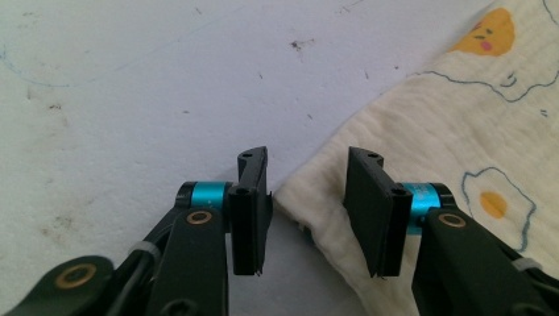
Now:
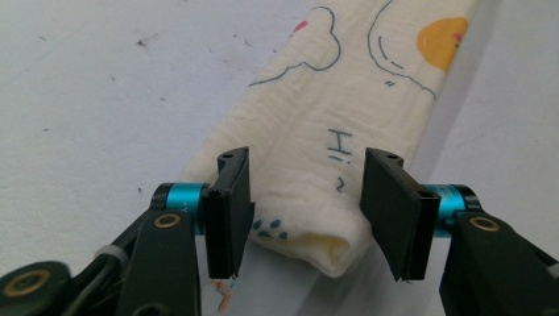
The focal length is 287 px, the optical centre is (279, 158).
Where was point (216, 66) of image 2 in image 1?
[372, 97]
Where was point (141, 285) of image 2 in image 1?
on the gripper
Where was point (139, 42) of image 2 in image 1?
[293, 43]
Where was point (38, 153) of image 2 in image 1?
[175, 135]
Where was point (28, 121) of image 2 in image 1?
[170, 97]
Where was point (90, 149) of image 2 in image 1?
[226, 148]
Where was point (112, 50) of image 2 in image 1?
[264, 44]
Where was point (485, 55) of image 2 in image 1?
out of view
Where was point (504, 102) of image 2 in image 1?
out of view
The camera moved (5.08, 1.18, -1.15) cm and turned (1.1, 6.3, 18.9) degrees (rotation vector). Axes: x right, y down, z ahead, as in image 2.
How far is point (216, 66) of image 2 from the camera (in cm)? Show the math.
In image 1: (372, 97)
Lens distortion: small
With the camera's turn undone = (372, 97) rotated by (-1.1, -6.3, -18.9) degrees = (316, 83)
Parallax in x = 316 - 216 = 100 px
Pixels from centre = 316 - 279 = 37 px
Depth = (focal length * move right - pixels from centre * move ahead) / parallax = (287 * 5.08 - 37 * (-1.15)) / 100 = (1457.96 - (-42.55)) / 100 = 1500.51 / 100 = 15.0 cm
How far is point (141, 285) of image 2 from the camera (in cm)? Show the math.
In image 1: it moves with the camera, so can't triangulate
Depth ~ 5.1 cm
